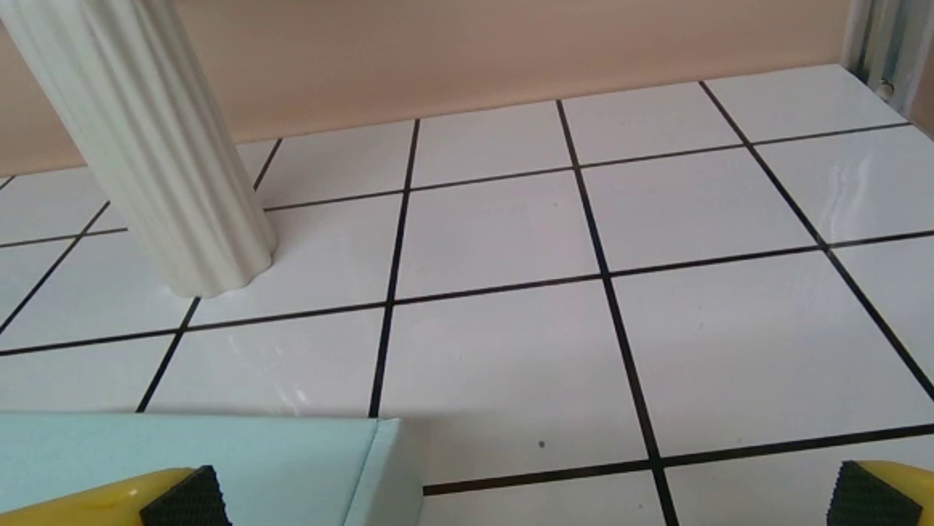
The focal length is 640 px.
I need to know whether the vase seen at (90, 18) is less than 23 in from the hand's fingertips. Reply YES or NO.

YES

